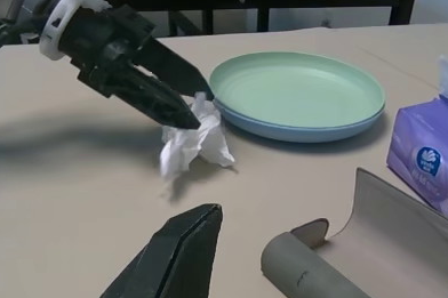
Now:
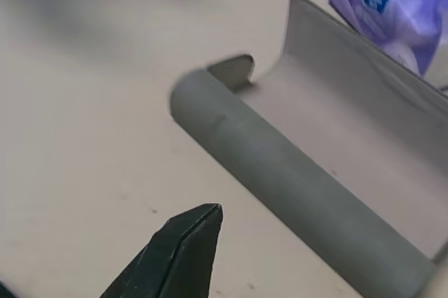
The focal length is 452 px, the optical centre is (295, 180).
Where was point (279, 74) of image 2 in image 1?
[350, 233]
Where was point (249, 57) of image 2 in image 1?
[325, 220]
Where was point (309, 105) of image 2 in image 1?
[377, 258]
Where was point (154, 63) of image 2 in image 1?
[246, 227]
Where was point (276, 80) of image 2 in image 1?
[348, 238]
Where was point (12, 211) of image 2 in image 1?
out of view
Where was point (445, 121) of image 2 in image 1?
out of view
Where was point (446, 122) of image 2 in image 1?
out of view
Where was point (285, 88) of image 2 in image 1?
[355, 244]
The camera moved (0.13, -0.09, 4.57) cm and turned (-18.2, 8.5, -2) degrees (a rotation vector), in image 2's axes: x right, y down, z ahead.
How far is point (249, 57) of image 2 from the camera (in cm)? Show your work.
Same point in image 1: (325, 220)
Lens distortion: small
Without the rotation = (325, 220) rotated by (18.2, -8.5, 2) degrees = (258, 74)
Shift in y = 74 - 57 = 17 px
Pixels from centre = 74 - 180 = -106 px
Depth = (focal length · move down - pixels from centre · move ahead) / shift = (452 · (-0.09) - (-106) · 4.57) / 17 = (-40.68 - (-484.42)) / 17 = 443.74 / 17 = 26.1 cm
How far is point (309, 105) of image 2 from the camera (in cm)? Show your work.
Same point in image 1: (377, 258)
Lens distortion: small
Without the rotation = (377, 258) rotated by (18.2, -8.5, 2) degrees = (308, 114)
Shift in y = 114 - 105 = 9 px, too small to triangulate
Estimated depth ≈ 26.4 cm
